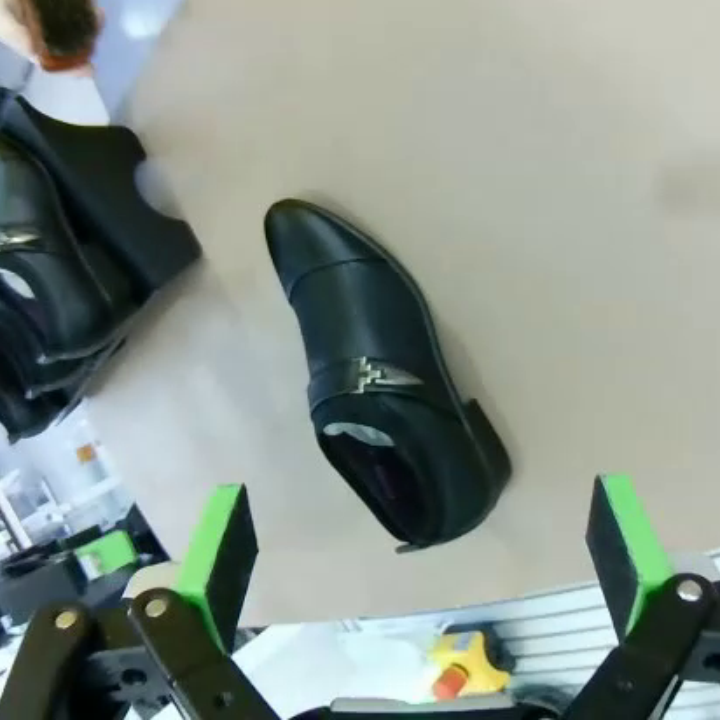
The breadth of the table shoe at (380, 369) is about ten centimetres.
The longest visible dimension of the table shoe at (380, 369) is twenty-seven centimetres.
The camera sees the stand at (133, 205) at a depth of fifty-four centimetres.
